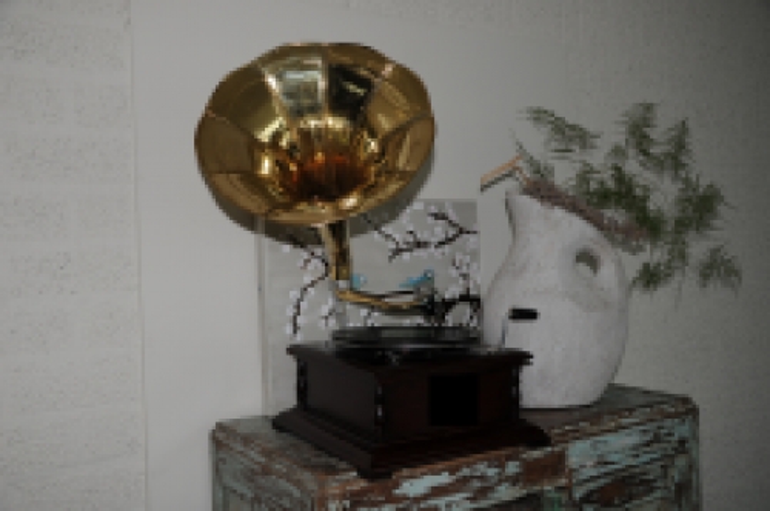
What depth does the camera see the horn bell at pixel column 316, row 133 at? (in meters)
1.76 m.
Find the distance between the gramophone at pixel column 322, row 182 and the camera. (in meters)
1.79 m.
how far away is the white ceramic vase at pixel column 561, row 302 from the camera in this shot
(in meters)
1.80 m.
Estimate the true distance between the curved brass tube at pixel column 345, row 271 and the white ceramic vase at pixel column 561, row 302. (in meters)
0.41 m.
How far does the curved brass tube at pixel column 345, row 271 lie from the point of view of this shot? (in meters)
1.81 m.
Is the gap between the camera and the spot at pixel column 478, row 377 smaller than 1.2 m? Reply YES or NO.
NO.
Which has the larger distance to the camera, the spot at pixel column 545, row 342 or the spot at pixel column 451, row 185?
The spot at pixel column 451, row 185.
